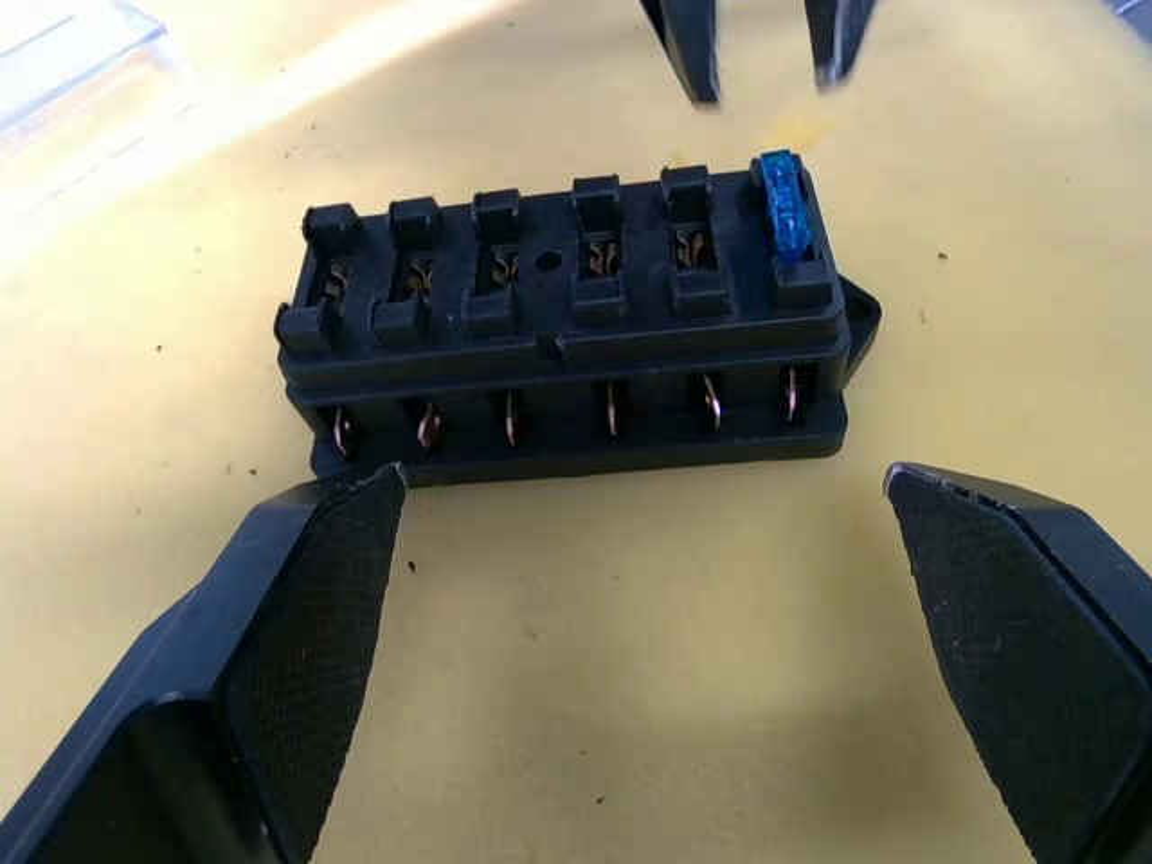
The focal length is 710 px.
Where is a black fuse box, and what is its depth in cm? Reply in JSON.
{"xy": [605, 324], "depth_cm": 10.8}
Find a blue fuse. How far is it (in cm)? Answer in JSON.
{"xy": [778, 166], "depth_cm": 11.2}
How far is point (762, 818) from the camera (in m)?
0.093
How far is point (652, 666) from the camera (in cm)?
10.6
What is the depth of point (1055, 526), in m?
0.070
